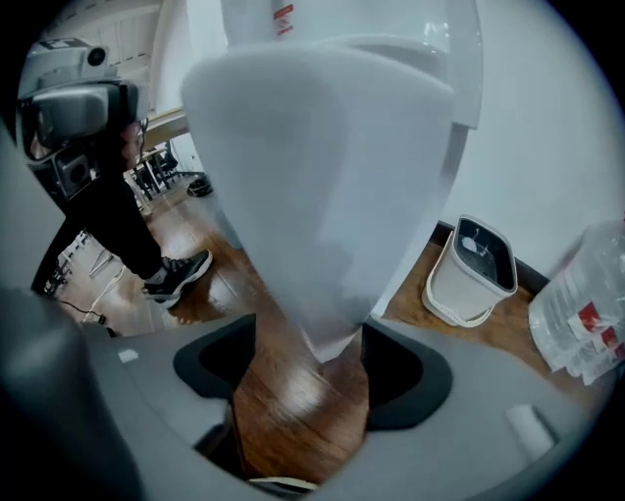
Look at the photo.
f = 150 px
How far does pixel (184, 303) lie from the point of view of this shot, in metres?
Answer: 0.422 m.
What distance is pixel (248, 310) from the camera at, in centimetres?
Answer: 38.2 cm.
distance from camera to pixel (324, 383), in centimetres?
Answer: 24.5 cm.
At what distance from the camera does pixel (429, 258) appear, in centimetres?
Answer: 40.0 cm.
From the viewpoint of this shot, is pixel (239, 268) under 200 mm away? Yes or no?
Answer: No.
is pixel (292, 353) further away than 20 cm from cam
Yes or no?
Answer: Yes.
